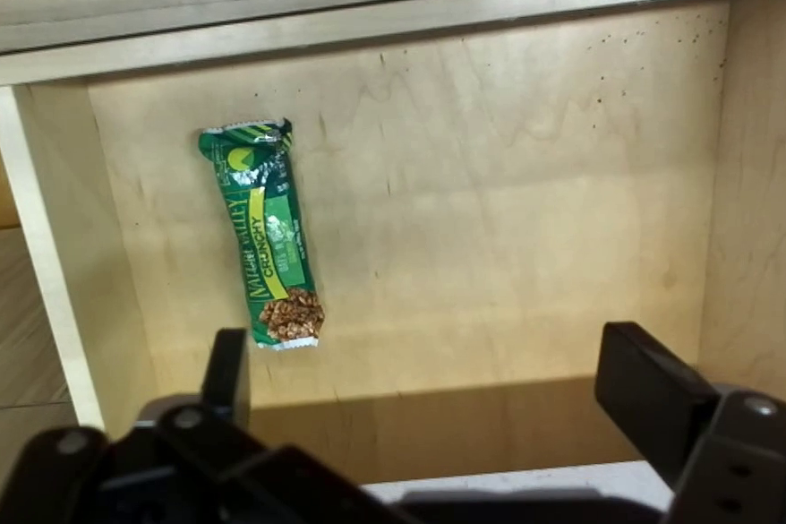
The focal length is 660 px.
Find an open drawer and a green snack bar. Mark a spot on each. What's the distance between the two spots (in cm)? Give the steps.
Open drawer: at (483, 229), depth ≈ 37.7 cm
Green snack bar: at (267, 240), depth ≈ 35.3 cm
Offset across the image ≈ 12.3 cm
Depth offset = 37.7 - 35.3 = 2.4 cm
Distance = sqrt(offset across the image^2 + depth offset^2) = sqrt(12.3^2 + 2.4^2) = 12.5 cm
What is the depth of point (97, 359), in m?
0.33
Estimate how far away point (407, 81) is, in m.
0.35
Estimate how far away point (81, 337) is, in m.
0.32
